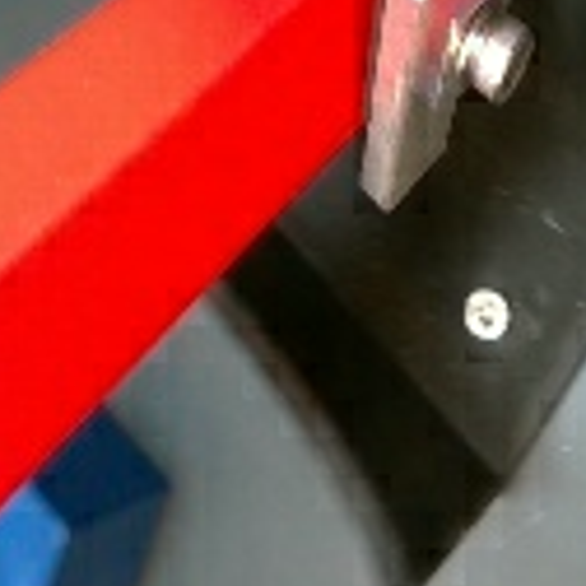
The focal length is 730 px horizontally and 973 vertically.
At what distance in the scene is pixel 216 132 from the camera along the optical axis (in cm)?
11.3

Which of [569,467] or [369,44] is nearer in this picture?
[369,44]

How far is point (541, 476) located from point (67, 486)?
13.9 cm

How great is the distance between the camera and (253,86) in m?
0.116

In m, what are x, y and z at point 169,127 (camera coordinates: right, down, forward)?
(-0.018, -0.018, 0.106)

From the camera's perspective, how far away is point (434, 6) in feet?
0.364

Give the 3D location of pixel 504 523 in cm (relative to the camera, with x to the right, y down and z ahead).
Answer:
(5.7, 4.6, 20.1)

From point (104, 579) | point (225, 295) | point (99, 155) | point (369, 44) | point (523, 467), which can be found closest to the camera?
point (99, 155)

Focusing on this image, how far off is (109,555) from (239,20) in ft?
0.541

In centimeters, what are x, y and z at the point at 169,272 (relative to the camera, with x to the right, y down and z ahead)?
(-2.0, -0.3, 11.5)

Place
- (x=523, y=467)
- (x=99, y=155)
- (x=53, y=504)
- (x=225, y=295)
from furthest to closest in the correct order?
(x=53, y=504) → (x=523, y=467) → (x=225, y=295) → (x=99, y=155)

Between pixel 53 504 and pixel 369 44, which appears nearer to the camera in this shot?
pixel 369 44

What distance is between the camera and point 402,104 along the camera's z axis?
12.2 centimetres

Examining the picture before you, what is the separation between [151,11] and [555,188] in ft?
0.372

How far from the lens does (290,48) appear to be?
0.391 feet

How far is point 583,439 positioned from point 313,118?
0.349 feet

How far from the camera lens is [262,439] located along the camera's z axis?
238mm

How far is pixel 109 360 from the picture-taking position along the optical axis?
0.366ft

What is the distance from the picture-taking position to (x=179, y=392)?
25.4cm

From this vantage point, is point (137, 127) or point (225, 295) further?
point (225, 295)

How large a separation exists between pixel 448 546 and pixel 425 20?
83mm

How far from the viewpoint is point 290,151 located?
0.127 meters
